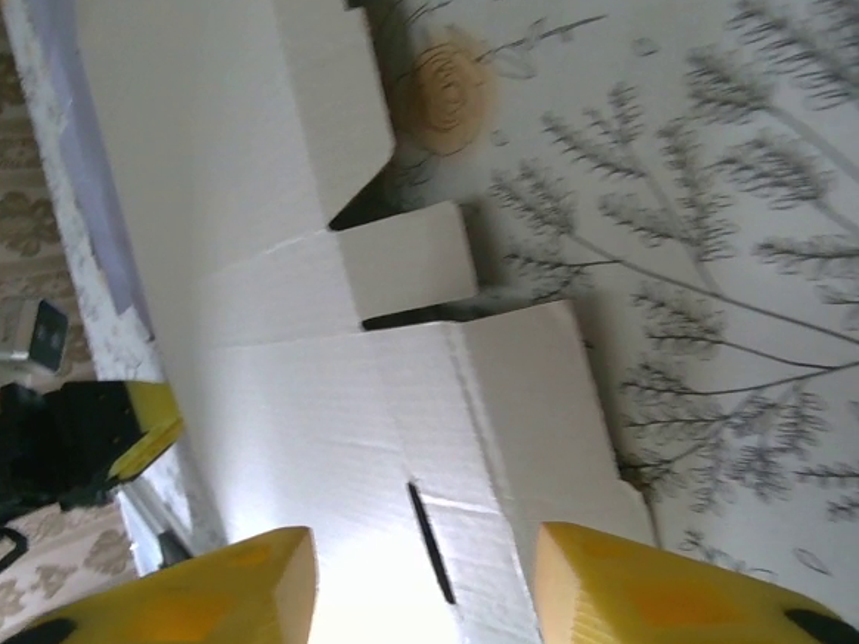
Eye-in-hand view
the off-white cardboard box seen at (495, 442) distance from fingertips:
4 centimetres.
